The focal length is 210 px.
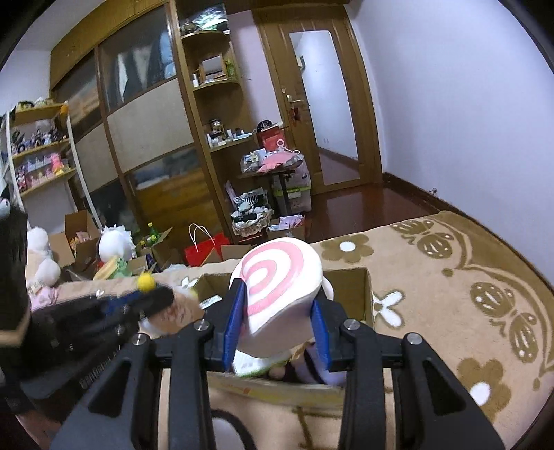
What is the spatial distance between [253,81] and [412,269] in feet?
6.235

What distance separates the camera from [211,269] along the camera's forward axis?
53.5cm

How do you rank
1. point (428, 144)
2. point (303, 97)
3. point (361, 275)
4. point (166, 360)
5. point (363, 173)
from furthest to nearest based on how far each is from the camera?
1. point (363, 173)
2. point (303, 97)
3. point (428, 144)
4. point (361, 275)
5. point (166, 360)

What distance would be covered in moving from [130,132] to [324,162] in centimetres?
174.3

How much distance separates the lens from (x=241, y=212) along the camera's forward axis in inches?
55.66

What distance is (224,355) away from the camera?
2.52 inches

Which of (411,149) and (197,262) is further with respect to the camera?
(411,149)

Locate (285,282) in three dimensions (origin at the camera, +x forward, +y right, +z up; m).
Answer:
(0.104, 0.004, -0.026)

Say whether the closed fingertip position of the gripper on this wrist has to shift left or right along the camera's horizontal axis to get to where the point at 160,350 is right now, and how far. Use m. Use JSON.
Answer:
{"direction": "left", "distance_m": 0.046}

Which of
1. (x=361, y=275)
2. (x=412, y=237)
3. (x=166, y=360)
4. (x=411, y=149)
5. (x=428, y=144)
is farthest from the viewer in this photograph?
(x=411, y=149)

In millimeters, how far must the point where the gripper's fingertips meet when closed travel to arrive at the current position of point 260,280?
22

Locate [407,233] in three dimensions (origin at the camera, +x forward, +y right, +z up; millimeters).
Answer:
(439, 309, -10)

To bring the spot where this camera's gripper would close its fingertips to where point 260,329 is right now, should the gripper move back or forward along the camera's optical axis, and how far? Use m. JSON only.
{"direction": "back", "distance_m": 0.032}

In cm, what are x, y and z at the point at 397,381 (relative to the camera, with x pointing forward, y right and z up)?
(5.6, 4.6, -5.8)

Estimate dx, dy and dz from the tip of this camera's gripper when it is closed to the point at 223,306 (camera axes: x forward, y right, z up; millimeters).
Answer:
(-39, -25, 2)

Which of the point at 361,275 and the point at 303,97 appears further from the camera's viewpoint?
the point at 303,97

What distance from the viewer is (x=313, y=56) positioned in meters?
1.510

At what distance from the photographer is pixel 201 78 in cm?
113.2

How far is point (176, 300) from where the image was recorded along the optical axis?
0.168m

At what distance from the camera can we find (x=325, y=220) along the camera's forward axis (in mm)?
1644

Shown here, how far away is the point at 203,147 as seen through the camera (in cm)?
124.3

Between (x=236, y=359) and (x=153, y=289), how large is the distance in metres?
0.093

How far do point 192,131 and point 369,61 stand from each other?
177.8cm

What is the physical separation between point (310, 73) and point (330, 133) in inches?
24.92

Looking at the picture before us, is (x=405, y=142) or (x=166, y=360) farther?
(x=405, y=142)

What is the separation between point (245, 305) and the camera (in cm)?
10.5

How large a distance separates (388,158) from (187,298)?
88.08 inches
